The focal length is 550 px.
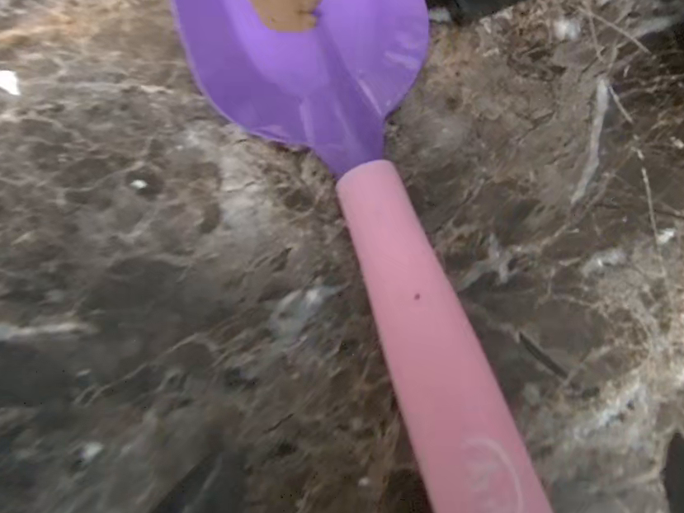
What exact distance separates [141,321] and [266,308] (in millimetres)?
31

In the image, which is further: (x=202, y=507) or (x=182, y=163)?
(x=182, y=163)

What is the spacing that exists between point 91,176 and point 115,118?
0.02 metres

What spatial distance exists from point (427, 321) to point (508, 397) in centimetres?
3.8

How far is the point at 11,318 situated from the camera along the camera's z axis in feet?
0.53

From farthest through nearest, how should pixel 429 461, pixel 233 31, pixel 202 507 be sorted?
pixel 233 31 > pixel 429 461 > pixel 202 507

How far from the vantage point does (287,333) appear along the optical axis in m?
0.16

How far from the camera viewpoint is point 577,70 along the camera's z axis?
16.5 cm

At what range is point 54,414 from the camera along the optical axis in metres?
0.16

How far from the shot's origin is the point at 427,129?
0.17 m

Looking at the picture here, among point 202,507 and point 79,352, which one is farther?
point 79,352

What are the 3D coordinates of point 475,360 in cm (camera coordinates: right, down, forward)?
(3.2, 2.2, 13.3)

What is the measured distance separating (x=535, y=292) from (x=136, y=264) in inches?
4.30

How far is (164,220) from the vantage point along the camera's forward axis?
16.4cm

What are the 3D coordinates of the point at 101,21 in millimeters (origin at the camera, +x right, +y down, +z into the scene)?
(-70, -67, 173)

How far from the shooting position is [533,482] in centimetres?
12.7

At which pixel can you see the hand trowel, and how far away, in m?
[440,359], 0.133 m

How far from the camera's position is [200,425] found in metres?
0.16
